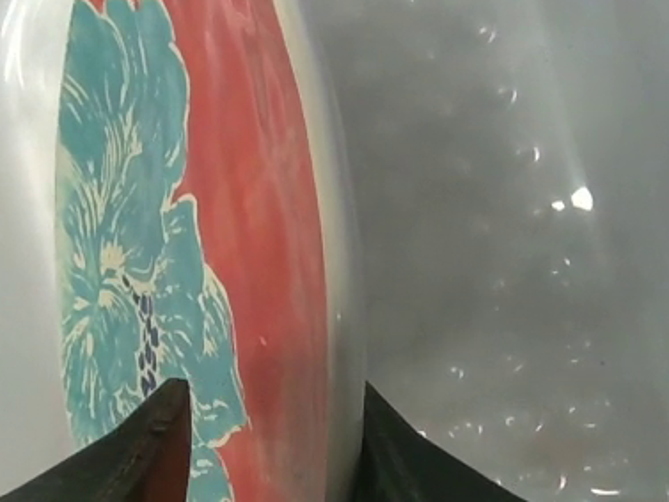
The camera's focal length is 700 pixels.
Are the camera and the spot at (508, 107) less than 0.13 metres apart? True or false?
False
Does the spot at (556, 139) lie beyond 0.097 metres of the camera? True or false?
True
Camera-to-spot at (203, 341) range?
0.146 metres
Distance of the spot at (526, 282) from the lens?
0.203 metres
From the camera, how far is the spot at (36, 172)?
0.283 metres
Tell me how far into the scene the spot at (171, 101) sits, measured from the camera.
0.150 metres
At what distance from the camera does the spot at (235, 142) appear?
0.127 metres
